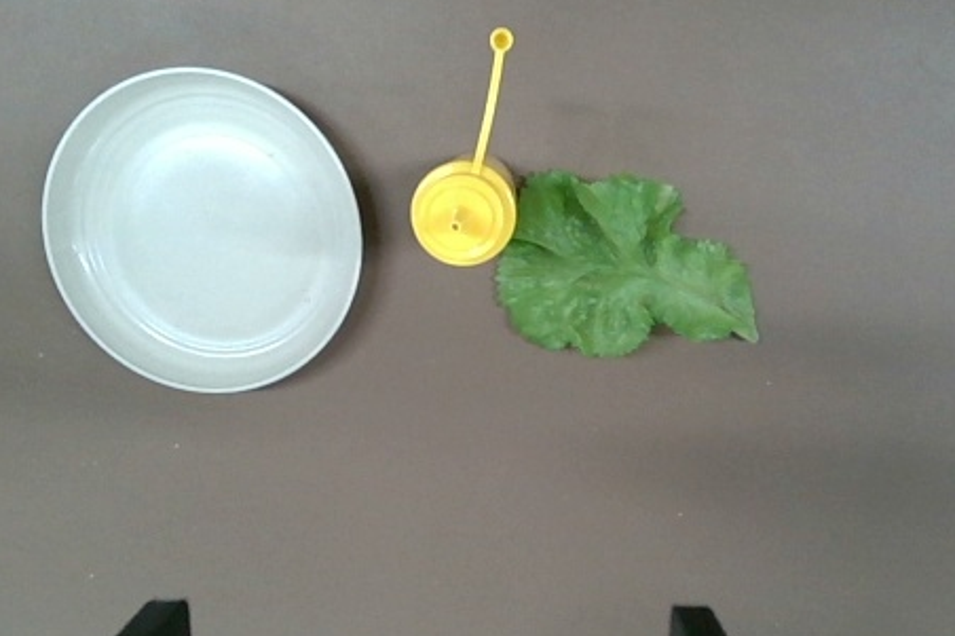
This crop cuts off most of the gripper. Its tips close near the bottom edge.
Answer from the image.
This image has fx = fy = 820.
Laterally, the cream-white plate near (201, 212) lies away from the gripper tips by 17 centimeters left.
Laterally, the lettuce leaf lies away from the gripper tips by 8 centimeters right.
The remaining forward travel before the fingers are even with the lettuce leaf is 35 centimeters.
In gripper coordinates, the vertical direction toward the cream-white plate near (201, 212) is up.
